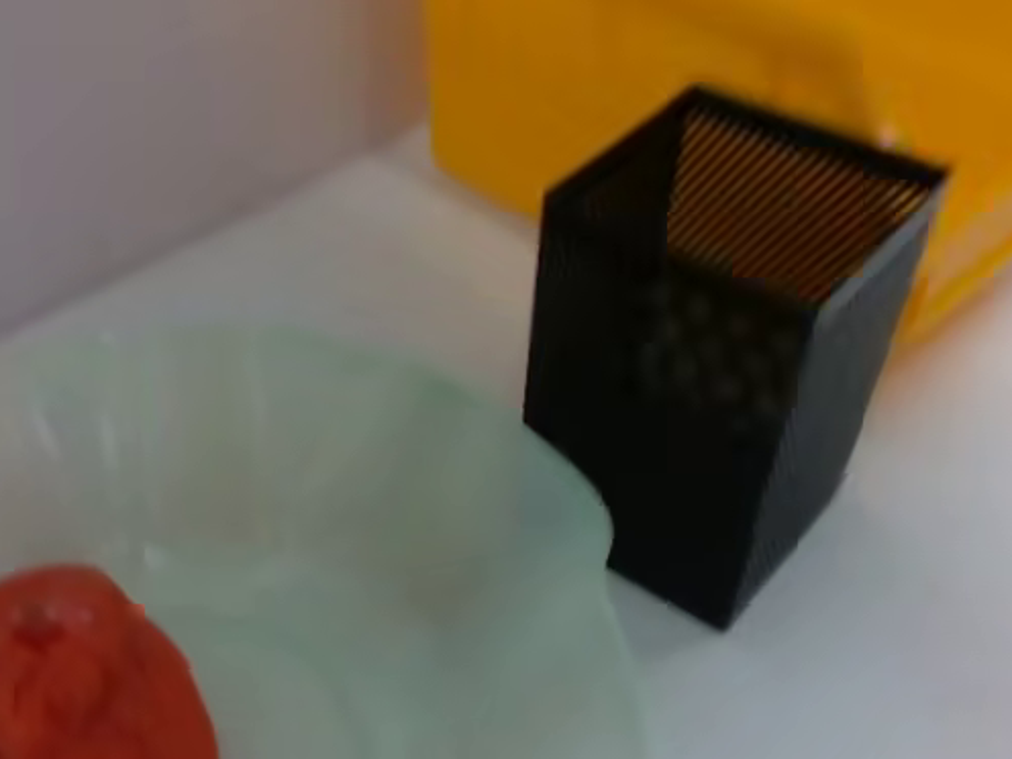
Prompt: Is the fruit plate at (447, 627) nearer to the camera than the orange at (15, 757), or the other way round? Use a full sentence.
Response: Of the fruit plate at (447, 627) and the orange at (15, 757), the one nearer the lens is the orange.

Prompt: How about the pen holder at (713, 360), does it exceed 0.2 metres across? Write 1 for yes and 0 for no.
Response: 0

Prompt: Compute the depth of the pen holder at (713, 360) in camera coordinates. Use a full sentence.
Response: Measured from the camera, the pen holder at (713, 360) is 0.292 metres away.

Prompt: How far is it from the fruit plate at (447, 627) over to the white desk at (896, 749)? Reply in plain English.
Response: Straight-line distance, the fruit plate at (447, 627) to the white desk at (896, 749): 0.114 metres.

